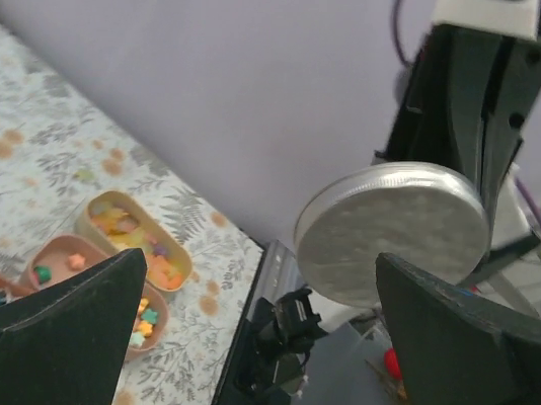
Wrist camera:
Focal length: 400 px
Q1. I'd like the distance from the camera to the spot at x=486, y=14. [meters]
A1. 0.216 meters

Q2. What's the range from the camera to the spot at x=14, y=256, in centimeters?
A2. 49.8 centimeters

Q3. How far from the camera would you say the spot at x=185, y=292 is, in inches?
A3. 25.9 inches

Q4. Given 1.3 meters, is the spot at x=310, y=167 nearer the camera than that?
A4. Yes

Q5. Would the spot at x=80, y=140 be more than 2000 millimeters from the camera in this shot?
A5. No

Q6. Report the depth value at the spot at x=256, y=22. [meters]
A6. 0.702 meters

